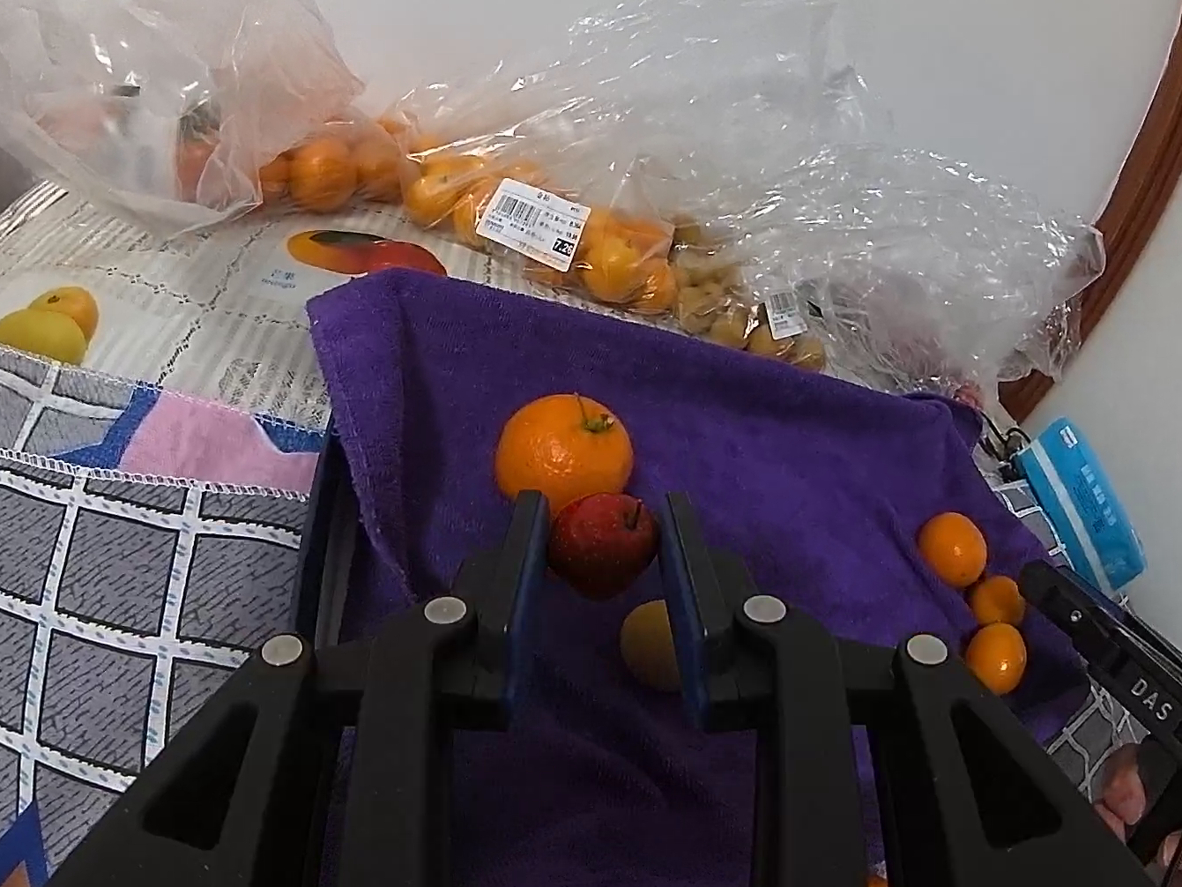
- Ignore everything else; how wide is the small red fruit at (x=603, y=542) (cm)? Answer in JSON.
- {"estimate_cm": 2.1}
- How long would a straight line from the yellow-green fruit at (x=647, y=645) to the orange at (x=564, y=447) be (cm)? Answer in JSON.
- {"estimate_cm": 6.0}
- Compare the yellow-green fruit at (x=647, y=645) with the orange at (x=564, y=447): which one is closer to the camera? Answer in JSON.
- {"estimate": "yellow-green fruit"}
